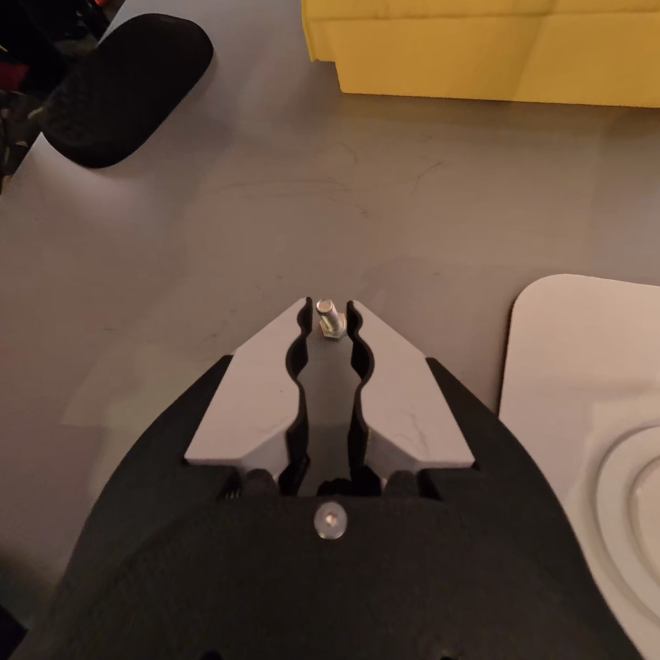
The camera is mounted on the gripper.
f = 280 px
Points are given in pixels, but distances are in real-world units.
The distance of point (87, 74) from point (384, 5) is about 30.5 centimetres.
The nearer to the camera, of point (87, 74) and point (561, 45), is point (561, 45).
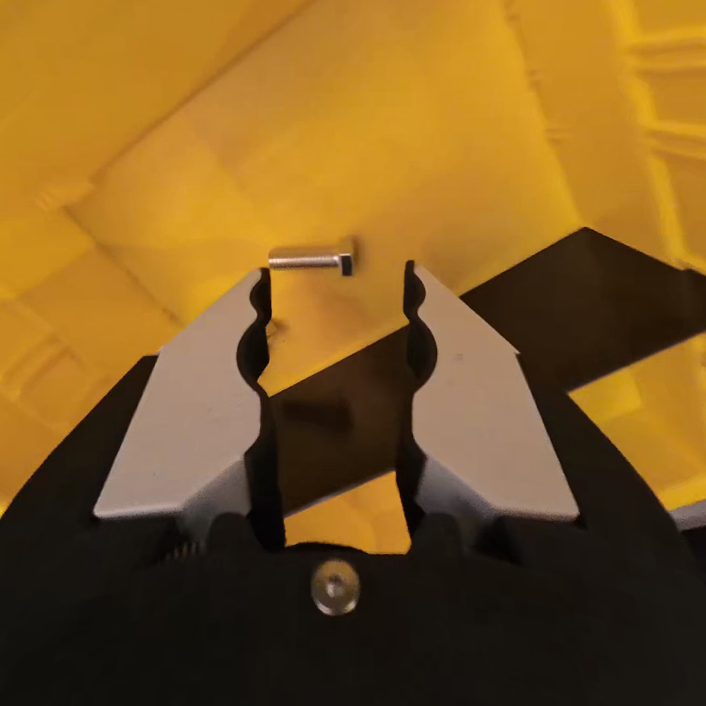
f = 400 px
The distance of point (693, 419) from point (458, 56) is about 19.2 centimetres.
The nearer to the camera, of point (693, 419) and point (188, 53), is point (188, 53).
